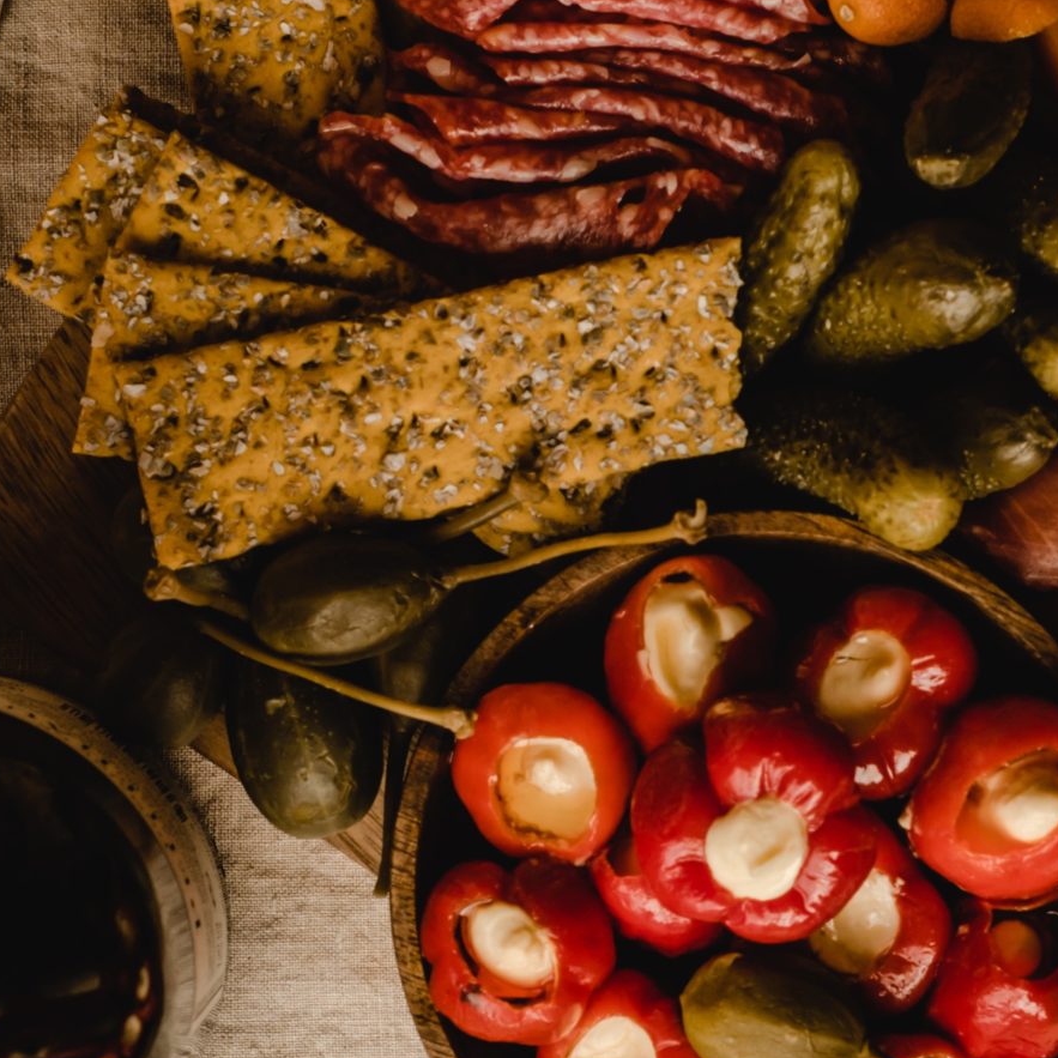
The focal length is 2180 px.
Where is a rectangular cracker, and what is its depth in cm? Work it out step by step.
Position in the image: (436, 404)
Opposite edges: (141, 465), (737, 337)
Span in pixels = sqrt((737 - 141)^2 + (465 - 337)^2) = 610 px
Physical span ≈ 8.4 cm
Depth = focal length * physical span / span in pixels = 2180 * 8.4 / 610 = 30.0 cm
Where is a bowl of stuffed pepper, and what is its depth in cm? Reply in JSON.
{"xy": [771, 889], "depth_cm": 27.0}
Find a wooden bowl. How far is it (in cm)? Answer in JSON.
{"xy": [576, 661], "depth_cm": 30.7}
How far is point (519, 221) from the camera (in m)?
0.30
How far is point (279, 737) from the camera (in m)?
0.29
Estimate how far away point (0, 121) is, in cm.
34.1
